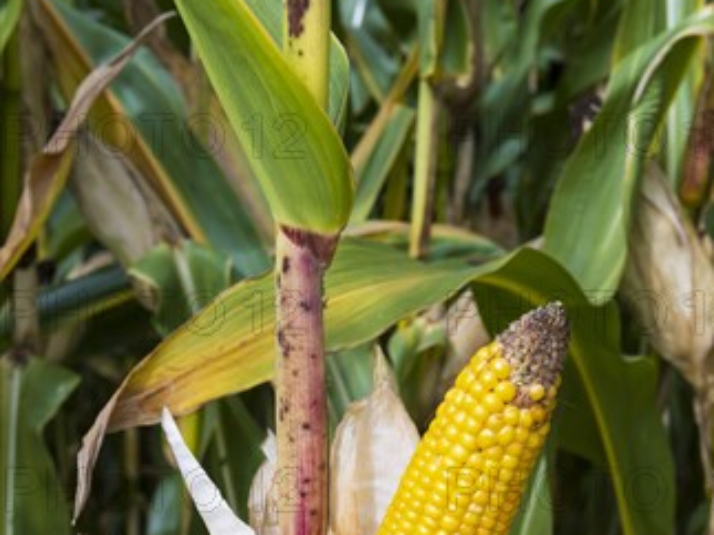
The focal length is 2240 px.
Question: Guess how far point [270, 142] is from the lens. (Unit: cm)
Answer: That's 80.5 cm.

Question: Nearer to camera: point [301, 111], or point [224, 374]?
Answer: Closer: point [301, 111]

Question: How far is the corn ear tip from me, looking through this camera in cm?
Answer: Looks like 81.8 cm.

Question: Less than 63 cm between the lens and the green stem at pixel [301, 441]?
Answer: No.

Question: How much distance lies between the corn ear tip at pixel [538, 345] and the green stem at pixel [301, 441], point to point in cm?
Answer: About 9.3 cm, straight-line.

